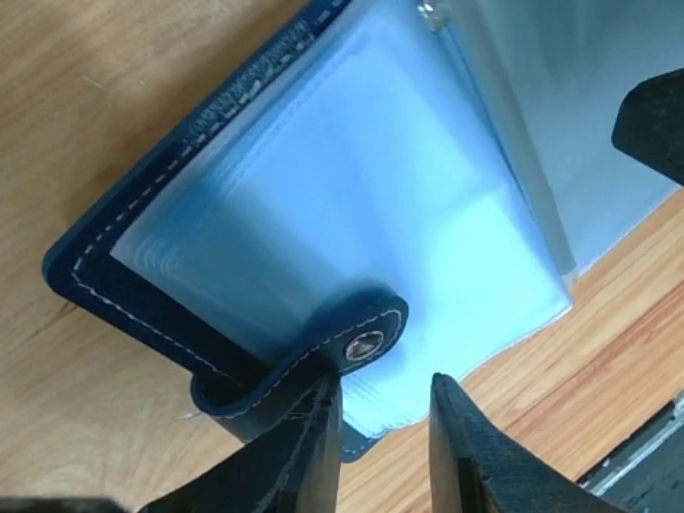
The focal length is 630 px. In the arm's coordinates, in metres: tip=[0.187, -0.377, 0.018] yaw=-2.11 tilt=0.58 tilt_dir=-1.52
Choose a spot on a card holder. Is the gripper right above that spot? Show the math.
Card holder: at (333, 204)
Where the gripper would land: (375, 373)
Gap right in the picture ~ -0.010 m
Gap up in the picture ~ 0.046 m
Picture right, in the arm's axes = (cos(yaw), sin(yaw)) = (cos(-2.11), sin(-2.11)) = (-0.513, -0.858)
Picture up, in the arm's axes = (-sin(yaw), cos(yaw)) = (0.858, -0.513)
Move = gap right * picture right + gap up * picture up = -0.010 * (-0.513, -0.858) + 0.046 * (0.858, -0.513) = (0.045, -0.015) m
New position = tip + move = (0.187, -0.377) + (0.045, -0.015) = (0.232, -0.392) m
Length of the move = sqrt(0.045**2 + (-0.015)**2) = 0.047 m
Lined up (within 0.02 m)? 0.047 >= 0.02, so no
